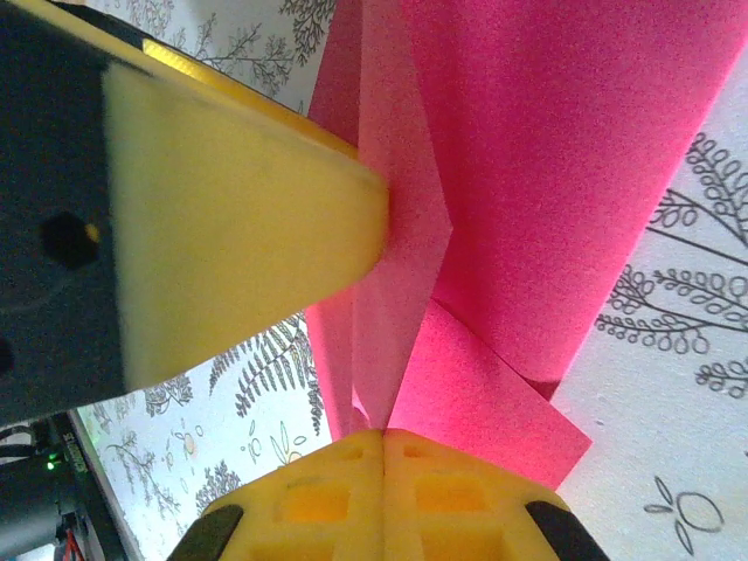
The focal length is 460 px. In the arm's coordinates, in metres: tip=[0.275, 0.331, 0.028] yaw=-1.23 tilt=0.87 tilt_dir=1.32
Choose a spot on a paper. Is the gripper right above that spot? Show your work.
Paper: at (549, 153)
Going straight down, the gripper lands at: (425, 437)
Gap right in the picture ≈ 0.031 m
Gap up in the picture ≈ 0.057 m
Picture right, in the arm's axes = (cos(yaw), sin(yaw)) = (cos(-1.23), sin(-1.23)) = (0.334, -0.942)
Picture up, in the arm's axes = (-sin(yaw), cos(yaw)) = (0.942, 0.334)
Move = gap right * picture right + gap up * picture up = 0.031 * (0.334, -0.942) + 0.057 * (0.942, 0.334) = (0.064, -0.010) m
New position = tip + move = (0.275, 0.331) + (0.064, -0.010) = (0.339, 0.321) m
Length of the move = sqrt(0.064^2 + (-0.010)^2) = 0.065 m
Lined up (within 0.02 m)? 0.065 >= 0.02, so no
